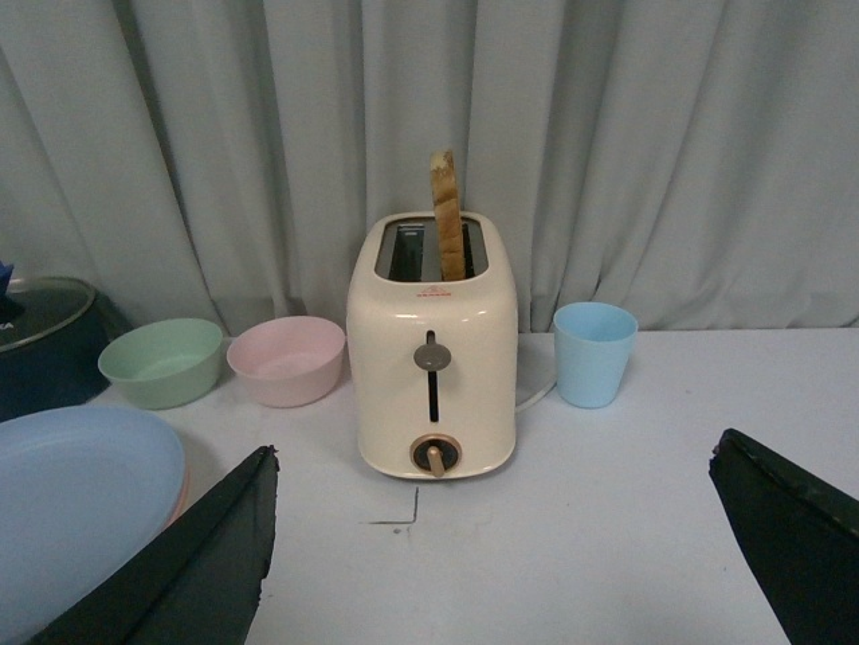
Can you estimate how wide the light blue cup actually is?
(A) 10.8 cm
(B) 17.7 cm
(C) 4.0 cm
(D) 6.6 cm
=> (D)
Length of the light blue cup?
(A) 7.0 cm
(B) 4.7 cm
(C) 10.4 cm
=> (C)
